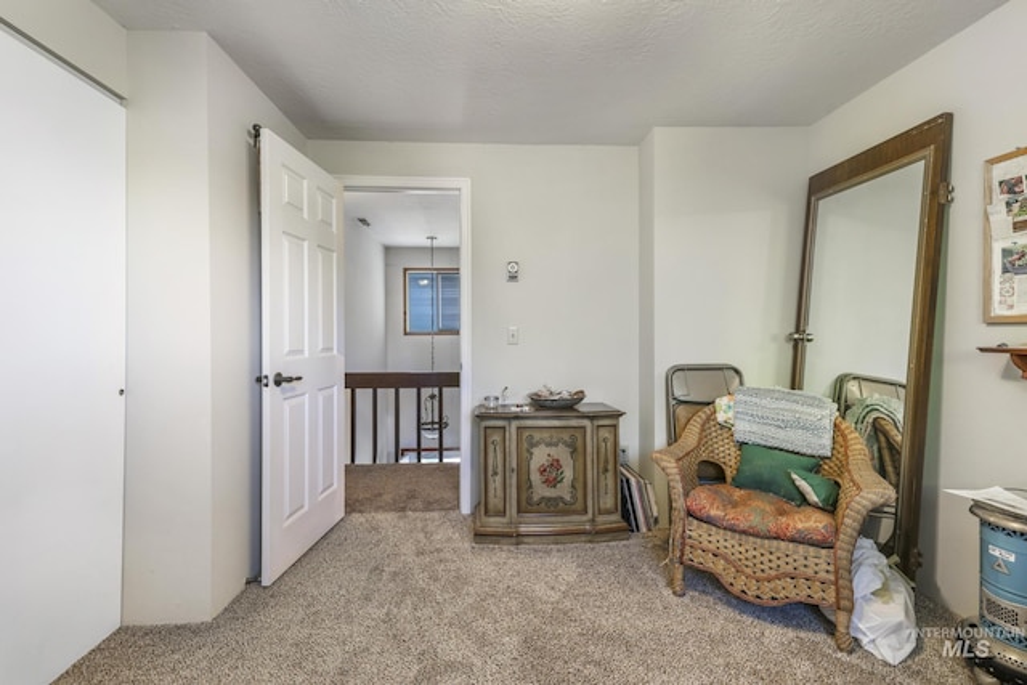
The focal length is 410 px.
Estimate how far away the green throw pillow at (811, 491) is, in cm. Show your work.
Edges: (789, 475), (839, 493)
Actual span: about 22.6 cm
Span in pixels = sqrt((839 - 789)^2 + (493 - 475)^2) = 53 px
Distance from the camera = focal length * actual span / span in pixels = 410 * 22.6 / 53 = 174.8 cm
